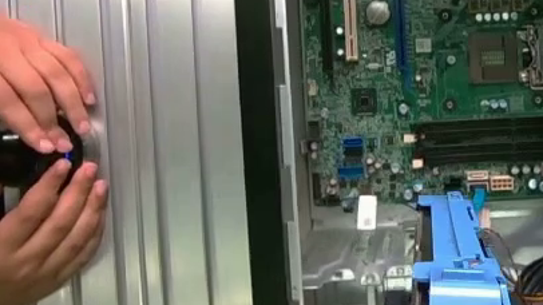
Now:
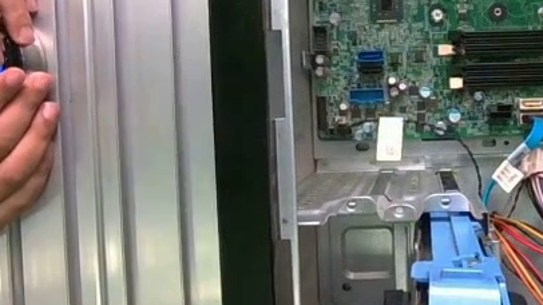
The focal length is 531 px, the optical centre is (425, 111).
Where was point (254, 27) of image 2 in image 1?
[272, 165]
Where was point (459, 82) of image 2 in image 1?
[420, 162]
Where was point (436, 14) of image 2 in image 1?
[402, 107]
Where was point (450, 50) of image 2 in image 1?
[412, 138]
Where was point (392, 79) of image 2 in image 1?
[369, 160]
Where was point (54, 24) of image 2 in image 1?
[104, 114]
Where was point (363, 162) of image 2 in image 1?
[349, 221]
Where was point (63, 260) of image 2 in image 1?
[114, 301]
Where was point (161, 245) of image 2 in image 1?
[191, 287]
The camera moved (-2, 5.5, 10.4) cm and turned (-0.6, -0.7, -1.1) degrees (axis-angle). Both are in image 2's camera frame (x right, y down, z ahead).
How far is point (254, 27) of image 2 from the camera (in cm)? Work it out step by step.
Match in image 1: (272, 165)
Lens distortion: small
Without the rotation = (272, 165) rotated by (0.6, 0.7, 1.1) degrees = (278, 156)
Parallax in y = 156 - 27 = 129 px
Pixels from centre = 156 - 111 = 45 px
Depth = (focal length * move down - pixels from centre * move ahead) / parallax = (531 * 5.5 - 45 * 10.4) / 129 = (2920.5 - 468) / 129 = 2452.5 / 129 = 19.0 cm
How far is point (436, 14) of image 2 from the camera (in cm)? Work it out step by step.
Match in image 1: (402, 107)
Lens distortion: small
Without the rotation = (402, 107) rotated by (0.6, 0.7, 1.1) degrees = (409, 101)
Parallax in y = 101 - 14 = 87 px
Pixels from centre = 101 - 111 = -10 px
Depth = (focal length * move down - pixels from centre * move ahead) / parallax = (531 * 5.5 - (-10) * 10.4) / 87 = (2920.5 - (-104)) / 87 = 3024.5 / 87 = 34.8 cm
